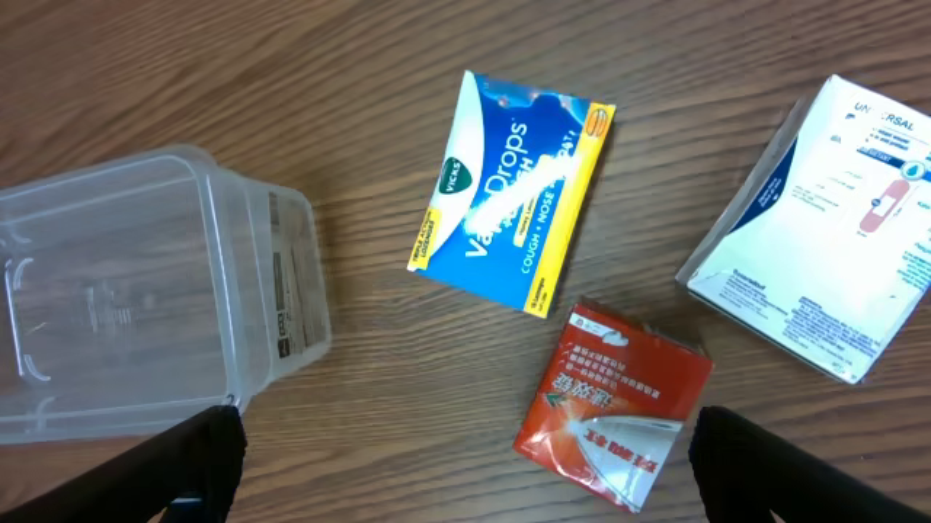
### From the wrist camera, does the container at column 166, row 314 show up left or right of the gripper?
Pretty sure it's left.

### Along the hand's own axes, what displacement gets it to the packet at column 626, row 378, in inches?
The TCP reaches the packet at column 626, row 378 after a tool-frame translation of 3.2 inches to the right, 3.1 inches down and 4.6 inches forward.

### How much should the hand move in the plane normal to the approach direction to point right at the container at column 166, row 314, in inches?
You'd move 8.7 inches to the left and 4.4 inches down.

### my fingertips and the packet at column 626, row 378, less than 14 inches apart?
Yes

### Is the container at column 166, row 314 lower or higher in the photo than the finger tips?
The container at column 166, row 314 is higher in the photo.

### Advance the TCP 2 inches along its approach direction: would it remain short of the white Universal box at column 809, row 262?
Yes

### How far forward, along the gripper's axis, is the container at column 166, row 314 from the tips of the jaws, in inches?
Roughly 8.9 inches ahead of the tips.

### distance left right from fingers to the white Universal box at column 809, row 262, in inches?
I'd say 5.9 inches to the right.

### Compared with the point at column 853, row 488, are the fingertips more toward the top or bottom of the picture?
The fingertips are nearer the top of the picture than the point at column 853, row 488.

